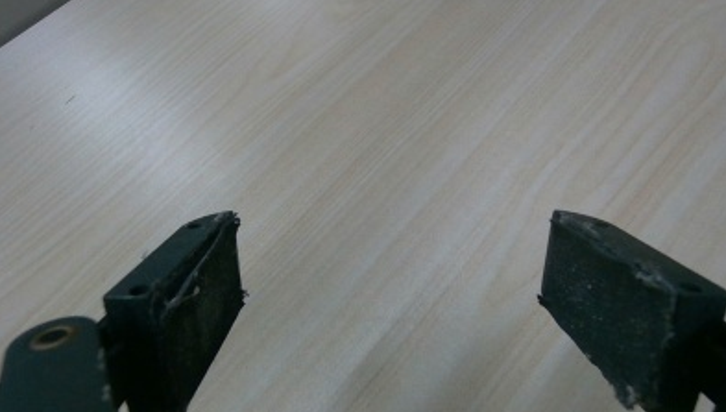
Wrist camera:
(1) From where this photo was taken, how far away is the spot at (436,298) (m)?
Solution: 0.137 m
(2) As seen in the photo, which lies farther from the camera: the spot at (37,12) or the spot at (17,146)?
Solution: the spot at (37,12)
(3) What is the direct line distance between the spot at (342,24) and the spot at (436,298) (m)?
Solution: 0.187 m
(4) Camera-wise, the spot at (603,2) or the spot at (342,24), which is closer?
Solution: the spot at (603,2)
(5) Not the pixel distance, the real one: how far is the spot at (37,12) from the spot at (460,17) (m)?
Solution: 0.453 m
